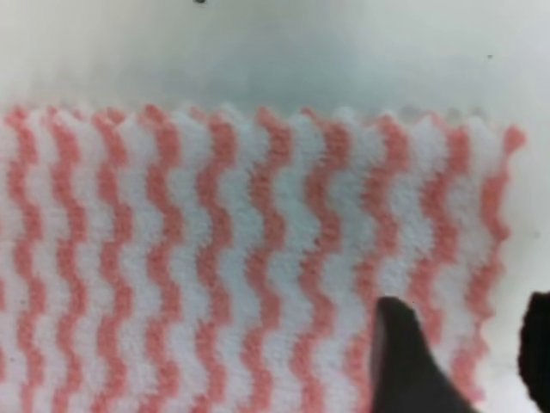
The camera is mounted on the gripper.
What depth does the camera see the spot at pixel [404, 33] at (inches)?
5.2 inches
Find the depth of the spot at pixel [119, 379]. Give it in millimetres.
146 millimetres
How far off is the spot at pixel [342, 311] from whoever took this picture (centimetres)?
13.5 centimetres
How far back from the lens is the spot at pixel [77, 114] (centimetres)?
14.6 centimetres
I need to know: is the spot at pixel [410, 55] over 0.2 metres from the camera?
no
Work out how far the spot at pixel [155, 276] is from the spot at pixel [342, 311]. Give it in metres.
0.051 metres
